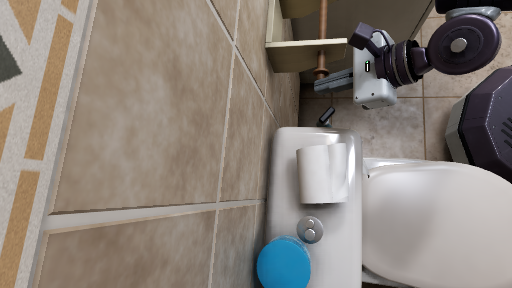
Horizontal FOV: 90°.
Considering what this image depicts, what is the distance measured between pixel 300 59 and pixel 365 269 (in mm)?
643

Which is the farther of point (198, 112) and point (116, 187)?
point (198, 112)

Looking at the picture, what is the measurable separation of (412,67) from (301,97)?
3.220 ft

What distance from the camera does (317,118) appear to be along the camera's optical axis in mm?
1287

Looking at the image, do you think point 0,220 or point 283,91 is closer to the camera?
point 0,220

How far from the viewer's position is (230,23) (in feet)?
1.031

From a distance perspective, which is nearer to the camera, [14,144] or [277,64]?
[14,144]

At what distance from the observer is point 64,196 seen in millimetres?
117

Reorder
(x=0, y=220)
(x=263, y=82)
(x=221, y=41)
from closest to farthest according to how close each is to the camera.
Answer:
(x=0, y=220)
(x=221, y=41)
(x=263, y=82)

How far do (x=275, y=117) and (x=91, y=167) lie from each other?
0.545 metres

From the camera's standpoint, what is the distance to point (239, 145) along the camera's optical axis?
368 mm

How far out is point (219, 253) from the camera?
30.7 centimetres

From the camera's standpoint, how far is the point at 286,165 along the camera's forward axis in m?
0.542

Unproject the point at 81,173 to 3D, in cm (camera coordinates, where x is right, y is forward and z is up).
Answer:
(-8.4, 12.5, -1.4)

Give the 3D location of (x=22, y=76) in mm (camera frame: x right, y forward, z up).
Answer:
(-89, 98, 26)

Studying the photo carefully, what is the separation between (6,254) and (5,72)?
0.218ft

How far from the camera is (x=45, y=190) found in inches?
4.24

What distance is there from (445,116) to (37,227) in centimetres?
141.7

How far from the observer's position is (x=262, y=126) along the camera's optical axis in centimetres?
51.5

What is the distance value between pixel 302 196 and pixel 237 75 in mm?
243

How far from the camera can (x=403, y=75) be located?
36.4 centimetres

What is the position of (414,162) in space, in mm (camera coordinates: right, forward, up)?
(488, 796, -57)

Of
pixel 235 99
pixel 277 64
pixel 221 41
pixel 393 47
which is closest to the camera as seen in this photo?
pixel 221 41
